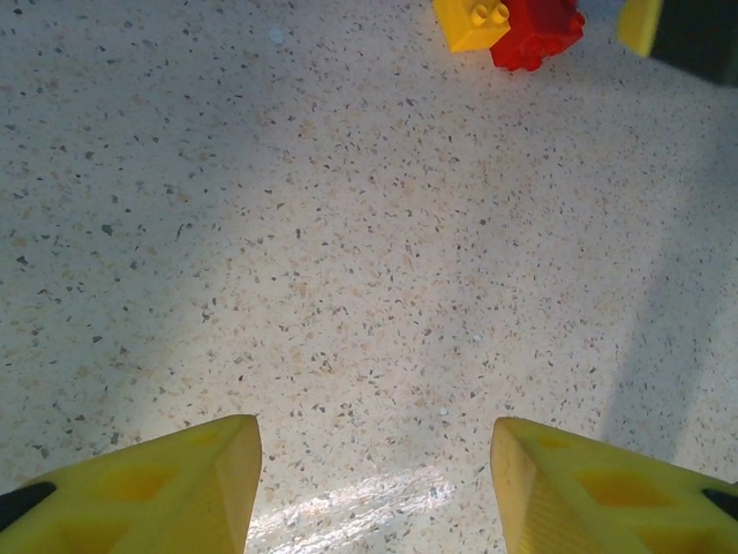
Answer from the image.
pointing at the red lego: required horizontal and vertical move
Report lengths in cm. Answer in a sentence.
That's 9.2 centimetres right and 8.4 centimetres up.
